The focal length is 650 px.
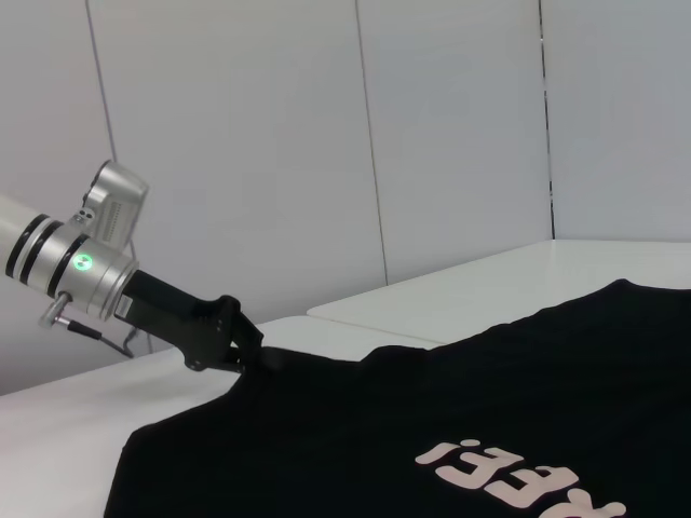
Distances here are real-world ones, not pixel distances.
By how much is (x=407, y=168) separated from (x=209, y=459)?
0.69 meters

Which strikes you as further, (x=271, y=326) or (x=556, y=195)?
(x=556, y=195)

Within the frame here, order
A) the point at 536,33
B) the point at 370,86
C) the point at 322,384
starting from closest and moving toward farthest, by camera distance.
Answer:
the point at 322,384, the point at 370,86, the point at 536,33

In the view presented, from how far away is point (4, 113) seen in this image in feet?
2.45

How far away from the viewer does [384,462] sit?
44.6 centimetres

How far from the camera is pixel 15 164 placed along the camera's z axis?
0.76 meters

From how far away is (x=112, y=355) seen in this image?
837mm

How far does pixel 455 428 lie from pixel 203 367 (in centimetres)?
24.3

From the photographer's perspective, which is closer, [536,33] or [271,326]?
[271,326]

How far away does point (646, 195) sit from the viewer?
1.10 m

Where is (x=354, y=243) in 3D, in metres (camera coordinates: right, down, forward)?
(0.004, -0.027, 1.026)

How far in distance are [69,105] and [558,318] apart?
24.49 inches

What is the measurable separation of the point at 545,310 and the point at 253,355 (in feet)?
1.21

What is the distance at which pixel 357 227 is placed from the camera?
1026 mm

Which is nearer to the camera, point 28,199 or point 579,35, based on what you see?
point 28,199

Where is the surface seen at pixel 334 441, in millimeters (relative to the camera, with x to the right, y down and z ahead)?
(-13, 134, 485)

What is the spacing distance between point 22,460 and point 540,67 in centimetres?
104.1

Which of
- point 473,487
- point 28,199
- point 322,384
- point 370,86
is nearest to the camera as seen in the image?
point 473,487

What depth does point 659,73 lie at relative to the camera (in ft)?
3.42

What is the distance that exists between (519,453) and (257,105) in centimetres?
63.6

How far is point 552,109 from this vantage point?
1209 millimetres

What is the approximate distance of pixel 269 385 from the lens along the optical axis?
59.7 centimetres

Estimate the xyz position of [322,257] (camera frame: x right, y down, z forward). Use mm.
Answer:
(-46, -5, 997)
